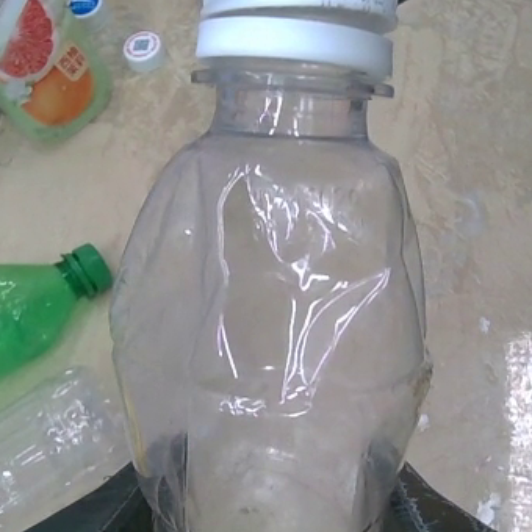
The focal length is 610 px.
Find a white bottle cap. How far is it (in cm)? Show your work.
Position in the image: (143, 49)
Endpoints: (126, 60), (162, 42)
Size in the image = √((162 - 126)² + (60 - 42)²) = 40 px
Real size ≈ 3.0 cm
Depth = focal length × real size / size in the image = 610 × 3.0 / 40 = 45.8 cm
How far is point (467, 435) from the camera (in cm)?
33.7
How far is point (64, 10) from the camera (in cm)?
38.3
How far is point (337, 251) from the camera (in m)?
0.085
